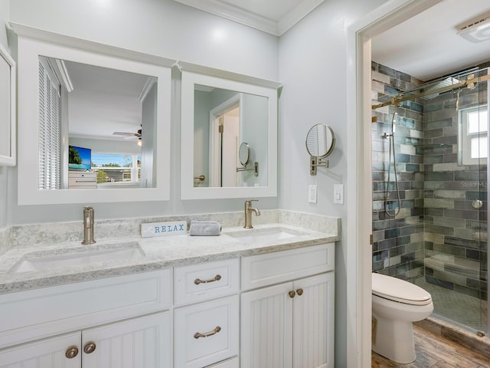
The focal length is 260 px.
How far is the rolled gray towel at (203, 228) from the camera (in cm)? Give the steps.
Edge pixels: (189, 228), (221, 229)
Actual size ≈ 20.4 cm
Size in the image = sqrt((221 - 189)^2 + (229 - 228)^2) = 32 px
Distance = focal length * actual size / size in the image = 260 * 20.4 / 32 = 165.8 cm
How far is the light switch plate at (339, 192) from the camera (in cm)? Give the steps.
Edge pixels: (338, 183), (338, 204)
Actual size ≈ 12.8 cm
Size in the image = 204 - 183 = 21 px
Distance = focal length * actual size / size in the image = 260 * 12.8 / 21 = 158.5 cm
